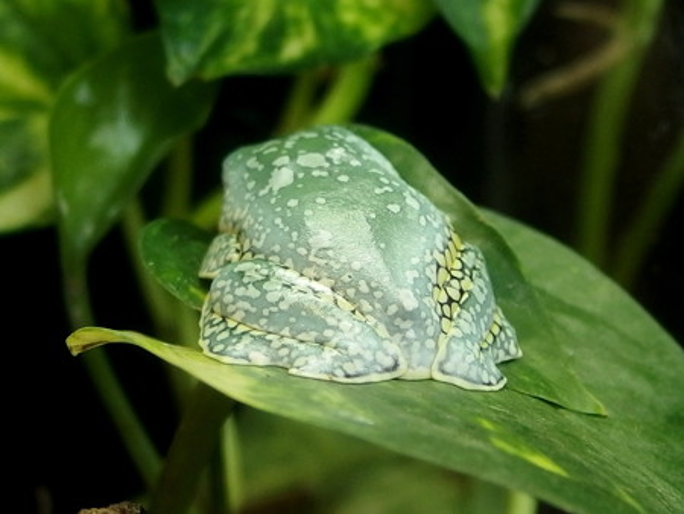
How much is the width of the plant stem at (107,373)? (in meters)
Something like 0.004 meters.
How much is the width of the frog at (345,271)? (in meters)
Something like 0.032 meters.
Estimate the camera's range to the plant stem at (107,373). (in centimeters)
27.7 centimeters or so.
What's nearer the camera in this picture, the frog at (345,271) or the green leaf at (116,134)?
The frog is closer to the camera.
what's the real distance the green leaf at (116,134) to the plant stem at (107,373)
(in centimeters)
Around 4.5 centimeters, point to point.
